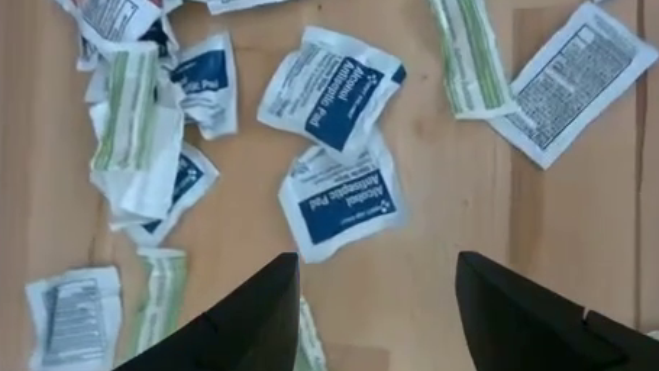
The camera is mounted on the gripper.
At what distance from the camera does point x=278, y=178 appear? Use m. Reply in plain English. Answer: The depth is 0.203 metres.
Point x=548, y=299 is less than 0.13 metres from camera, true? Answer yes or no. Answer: Yes.
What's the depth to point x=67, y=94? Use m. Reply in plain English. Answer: About 0.233 metres from the camera.
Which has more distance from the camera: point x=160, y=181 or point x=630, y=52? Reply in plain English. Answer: Point x=160, y=181 lies farther out.
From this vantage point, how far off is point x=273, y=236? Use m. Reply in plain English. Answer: Estimated at 0.201 metres.
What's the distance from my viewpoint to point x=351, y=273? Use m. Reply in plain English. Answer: Somewhere near 0.191 metres.
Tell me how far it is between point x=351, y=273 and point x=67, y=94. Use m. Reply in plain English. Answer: Around 0.162 metres, point to point.
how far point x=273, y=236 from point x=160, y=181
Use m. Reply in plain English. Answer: Roughly 0.053 metres.
